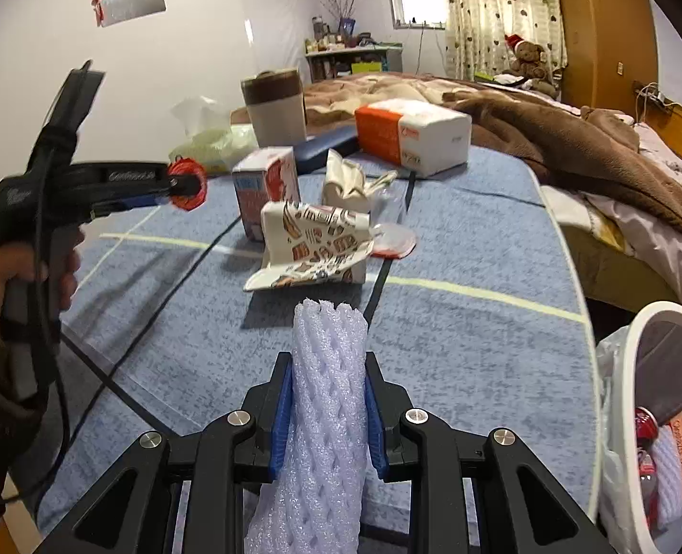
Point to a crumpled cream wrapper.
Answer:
[353,183]

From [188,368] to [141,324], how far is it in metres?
0.074

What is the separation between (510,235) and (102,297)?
397 millimetres

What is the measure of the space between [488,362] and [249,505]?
0.490ft

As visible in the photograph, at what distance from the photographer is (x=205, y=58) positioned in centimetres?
118.5

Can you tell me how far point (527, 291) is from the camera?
7.17 inches

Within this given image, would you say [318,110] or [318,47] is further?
[318,47]

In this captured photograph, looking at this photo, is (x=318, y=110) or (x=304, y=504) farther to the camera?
(x=318, y=110)

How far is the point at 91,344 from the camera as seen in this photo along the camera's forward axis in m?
0.185

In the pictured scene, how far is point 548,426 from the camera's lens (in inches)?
4.53

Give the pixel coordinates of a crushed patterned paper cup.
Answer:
[315,245]

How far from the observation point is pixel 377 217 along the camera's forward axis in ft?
0.869

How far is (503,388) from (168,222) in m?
0.372

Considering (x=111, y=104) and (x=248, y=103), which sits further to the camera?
(x=111, y=104)

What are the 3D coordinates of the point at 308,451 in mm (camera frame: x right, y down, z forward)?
(-9, 54, 79)

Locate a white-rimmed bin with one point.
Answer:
(634, 402)

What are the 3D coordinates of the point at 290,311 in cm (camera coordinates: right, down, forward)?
(-3.4, 2.3, 19.4)

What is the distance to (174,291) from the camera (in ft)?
0.731

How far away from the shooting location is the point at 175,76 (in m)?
1.075

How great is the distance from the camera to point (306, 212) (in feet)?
0.661
